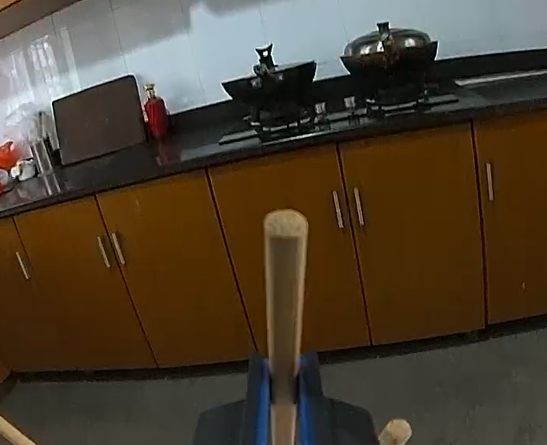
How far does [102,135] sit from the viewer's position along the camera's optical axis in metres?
1.925

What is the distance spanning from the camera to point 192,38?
1.815m

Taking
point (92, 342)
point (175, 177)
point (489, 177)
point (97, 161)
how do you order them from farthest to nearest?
point (97, 161), point (92, 342), point (175, 177), point (489, 177)

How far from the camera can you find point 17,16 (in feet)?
5.506

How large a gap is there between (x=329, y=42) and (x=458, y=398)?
1321 mm

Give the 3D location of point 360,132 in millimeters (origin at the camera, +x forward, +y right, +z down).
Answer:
(1289, 234, -245)

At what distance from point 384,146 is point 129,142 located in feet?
3.606

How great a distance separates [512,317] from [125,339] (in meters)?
1.337

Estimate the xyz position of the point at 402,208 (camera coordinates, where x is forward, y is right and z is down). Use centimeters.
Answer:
(134.3, 36.6, -4.2)

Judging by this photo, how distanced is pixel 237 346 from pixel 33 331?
843mm

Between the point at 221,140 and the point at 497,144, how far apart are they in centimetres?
84.0

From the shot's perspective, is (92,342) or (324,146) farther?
(92,342)

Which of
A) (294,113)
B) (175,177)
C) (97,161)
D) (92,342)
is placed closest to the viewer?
(175,177)

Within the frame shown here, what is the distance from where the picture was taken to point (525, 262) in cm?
134.0

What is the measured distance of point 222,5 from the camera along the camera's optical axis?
175.4 centimetres

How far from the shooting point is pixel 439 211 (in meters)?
1.330

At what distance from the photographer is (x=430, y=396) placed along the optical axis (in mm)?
1298

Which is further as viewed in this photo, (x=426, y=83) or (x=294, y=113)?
(x=426, y=83)

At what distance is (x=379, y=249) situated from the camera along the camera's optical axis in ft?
4.578

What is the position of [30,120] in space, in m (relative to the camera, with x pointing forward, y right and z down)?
(1.953, -1.092, -0.468)

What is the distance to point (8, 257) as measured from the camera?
5.260ft

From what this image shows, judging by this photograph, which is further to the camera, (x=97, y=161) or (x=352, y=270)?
(x=97, y=161)

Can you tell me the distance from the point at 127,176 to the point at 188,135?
406mm
